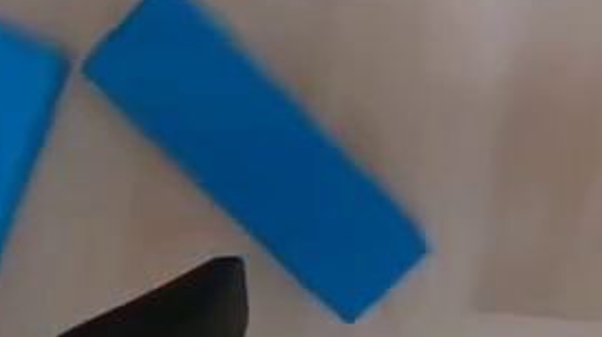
Which side of the image, right or left, is farther from the blue block at pixel column 173, row 71?
right
After a quarter turn to the left, which edge would the blue block at pixel column 173, row 71 be closer to, the bottom or top?
bottom
